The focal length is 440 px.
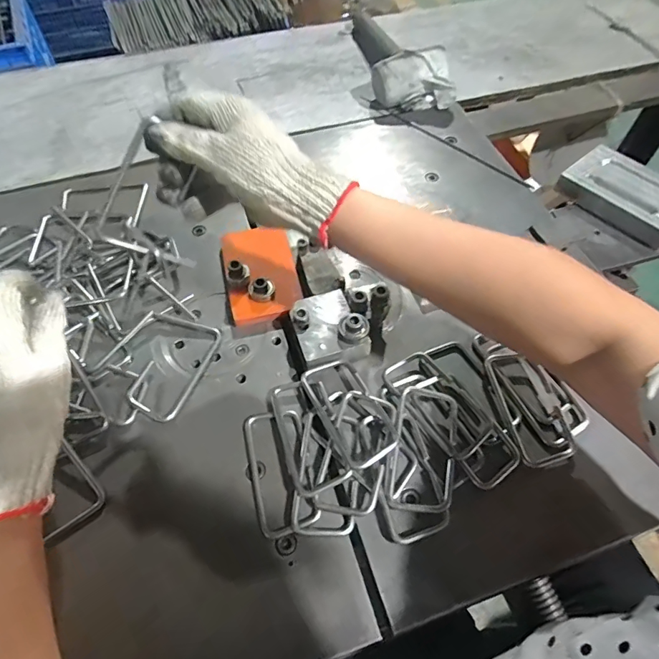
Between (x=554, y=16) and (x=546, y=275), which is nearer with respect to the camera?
(x=546, y=275)

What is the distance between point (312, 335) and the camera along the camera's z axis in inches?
16.53

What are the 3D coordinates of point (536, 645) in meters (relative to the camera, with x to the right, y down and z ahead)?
(0.144, 0.219, 0.305)

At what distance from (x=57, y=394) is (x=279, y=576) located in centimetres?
21.0

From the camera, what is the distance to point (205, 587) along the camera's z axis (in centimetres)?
33.6

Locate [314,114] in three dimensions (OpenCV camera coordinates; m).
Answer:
(-0.022, -0.328, 0.671)

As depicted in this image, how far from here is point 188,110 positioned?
1.067 feet

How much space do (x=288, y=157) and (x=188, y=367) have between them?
0.758ft

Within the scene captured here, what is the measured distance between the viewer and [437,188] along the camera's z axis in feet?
1.90

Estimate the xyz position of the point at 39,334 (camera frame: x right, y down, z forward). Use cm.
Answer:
(-20.3, 0.4, 30.7)

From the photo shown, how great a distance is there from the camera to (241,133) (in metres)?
0.31

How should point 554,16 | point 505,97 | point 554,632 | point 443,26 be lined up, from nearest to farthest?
point 554,632
point 505,97
point 443,26
point 554,16

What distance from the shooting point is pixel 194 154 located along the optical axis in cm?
32.1

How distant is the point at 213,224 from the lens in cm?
53.8

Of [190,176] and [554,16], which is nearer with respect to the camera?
[190,176]

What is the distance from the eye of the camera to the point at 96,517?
1.168ft

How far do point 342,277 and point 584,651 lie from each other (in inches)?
13.52

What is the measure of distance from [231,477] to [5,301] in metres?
0.21

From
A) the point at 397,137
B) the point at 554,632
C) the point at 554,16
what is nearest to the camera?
the point at 554,632

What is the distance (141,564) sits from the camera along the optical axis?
0.34 m

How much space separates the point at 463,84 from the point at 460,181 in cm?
30.5

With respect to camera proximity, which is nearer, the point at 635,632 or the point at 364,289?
the point at 635,632

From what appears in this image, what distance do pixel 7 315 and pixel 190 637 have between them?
0.26m
